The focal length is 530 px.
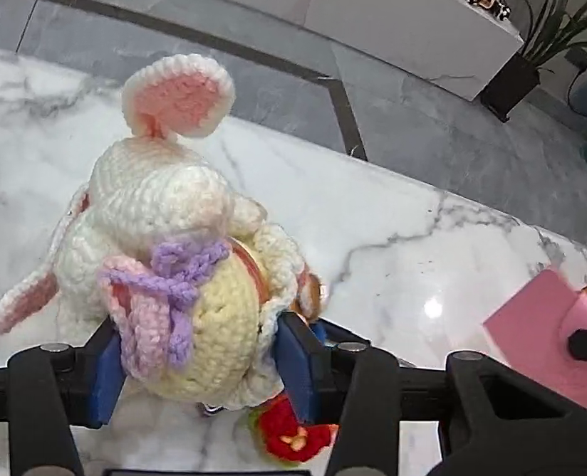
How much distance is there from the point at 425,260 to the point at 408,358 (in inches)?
4.00

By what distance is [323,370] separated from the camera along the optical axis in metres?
0.113

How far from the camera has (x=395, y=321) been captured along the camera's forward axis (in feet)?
1.259

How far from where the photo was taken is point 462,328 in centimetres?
42.3

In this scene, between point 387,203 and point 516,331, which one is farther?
point 387,203

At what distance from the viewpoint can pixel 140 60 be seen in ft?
3.330

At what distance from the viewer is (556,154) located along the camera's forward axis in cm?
201.1

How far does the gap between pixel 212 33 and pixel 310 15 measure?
0.344m

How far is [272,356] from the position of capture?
14.2 centimetres

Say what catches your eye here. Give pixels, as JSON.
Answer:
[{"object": "white crocheted rabbit", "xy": [176, 237]}]

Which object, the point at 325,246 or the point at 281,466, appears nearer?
the point at 281,466

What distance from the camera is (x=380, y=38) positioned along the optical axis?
4.938ft

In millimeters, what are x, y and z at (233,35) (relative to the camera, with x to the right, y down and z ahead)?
(-138, -492, 1233)

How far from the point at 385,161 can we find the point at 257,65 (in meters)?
0.378

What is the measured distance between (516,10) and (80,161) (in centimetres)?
190.6

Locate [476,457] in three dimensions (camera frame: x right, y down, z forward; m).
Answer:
(0.027, 0.031, 0.067)

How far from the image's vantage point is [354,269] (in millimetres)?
391

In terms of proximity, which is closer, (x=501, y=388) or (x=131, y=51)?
(x=501, y=388)
